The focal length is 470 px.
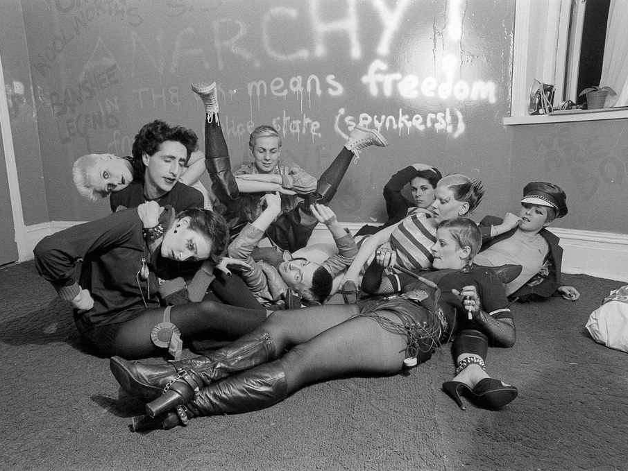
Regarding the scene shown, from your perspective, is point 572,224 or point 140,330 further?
point 572,224

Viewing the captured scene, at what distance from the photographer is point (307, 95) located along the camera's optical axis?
3543mm

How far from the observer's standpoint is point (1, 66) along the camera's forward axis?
11.8 feet

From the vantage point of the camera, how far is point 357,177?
3605 mm

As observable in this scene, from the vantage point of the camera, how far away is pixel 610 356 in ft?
6.64

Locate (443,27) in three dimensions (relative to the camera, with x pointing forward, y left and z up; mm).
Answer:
(3286, -895, 1445)

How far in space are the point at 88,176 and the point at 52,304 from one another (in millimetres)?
1054

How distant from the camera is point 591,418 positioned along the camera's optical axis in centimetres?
157

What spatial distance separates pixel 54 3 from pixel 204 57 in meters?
1.35

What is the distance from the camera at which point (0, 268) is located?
11.8ft

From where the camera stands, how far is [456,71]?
3.32 m

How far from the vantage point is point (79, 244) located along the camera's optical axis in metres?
1.69

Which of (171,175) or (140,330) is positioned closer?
(140,330)

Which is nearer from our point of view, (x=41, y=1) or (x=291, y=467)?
(x=291, y=467)

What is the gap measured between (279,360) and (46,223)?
3.40 meters

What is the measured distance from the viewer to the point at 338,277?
2400 mm

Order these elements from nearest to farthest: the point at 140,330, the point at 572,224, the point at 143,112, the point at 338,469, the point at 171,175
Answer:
the point at 338,469
the point at 140,330
the point at 171,175
the point at 572,224
the point at 143,112

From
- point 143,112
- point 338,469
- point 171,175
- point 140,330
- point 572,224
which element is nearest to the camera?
point 338,469

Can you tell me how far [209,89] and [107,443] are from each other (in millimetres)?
1653

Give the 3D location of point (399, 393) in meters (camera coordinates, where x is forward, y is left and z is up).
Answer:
(1.70, -0.31, -0.57)

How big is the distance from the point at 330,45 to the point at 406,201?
133 cm

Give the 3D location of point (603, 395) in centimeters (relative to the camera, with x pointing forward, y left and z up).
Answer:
(171, -104, -57)

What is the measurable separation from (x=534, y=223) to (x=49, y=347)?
248 cm
